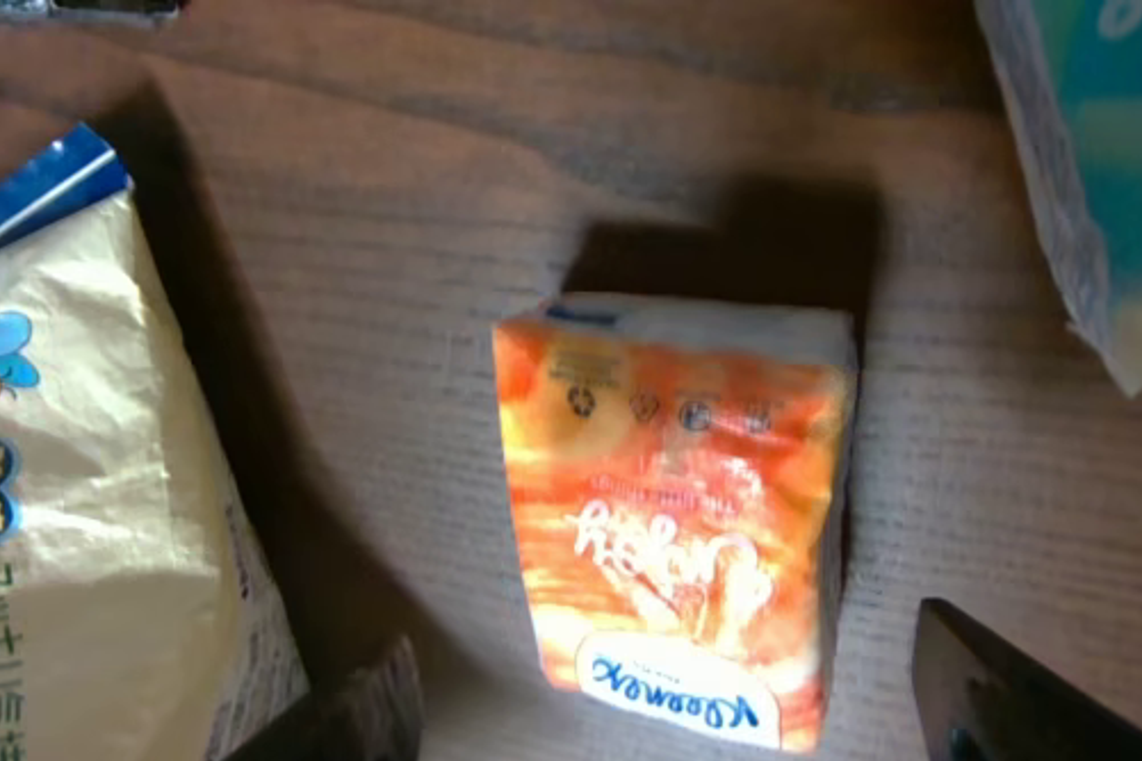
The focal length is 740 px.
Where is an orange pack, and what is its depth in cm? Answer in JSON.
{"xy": [682, 525], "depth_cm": 11.0}
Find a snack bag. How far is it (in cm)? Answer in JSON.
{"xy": [55, 502], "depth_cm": 13.7}
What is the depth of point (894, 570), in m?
0.139
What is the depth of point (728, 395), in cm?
10.1
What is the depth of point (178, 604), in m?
0.149
